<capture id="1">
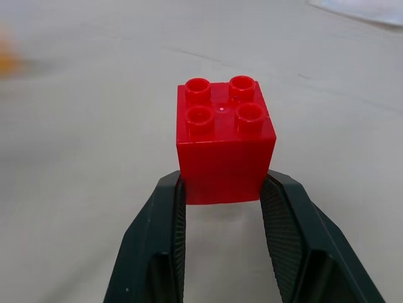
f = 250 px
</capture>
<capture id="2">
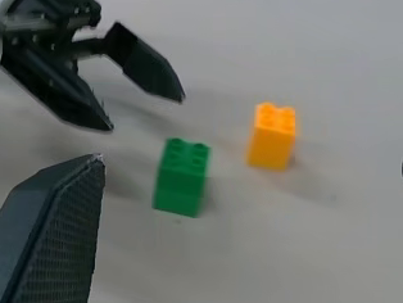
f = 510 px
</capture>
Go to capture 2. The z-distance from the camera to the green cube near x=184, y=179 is 31.8cm.
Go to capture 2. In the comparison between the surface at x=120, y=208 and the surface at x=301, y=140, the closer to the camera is the surface at x=120, y=208.
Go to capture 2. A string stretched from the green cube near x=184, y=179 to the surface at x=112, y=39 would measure 12.7cm.
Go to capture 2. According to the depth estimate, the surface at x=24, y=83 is 32.2cm from the camera.
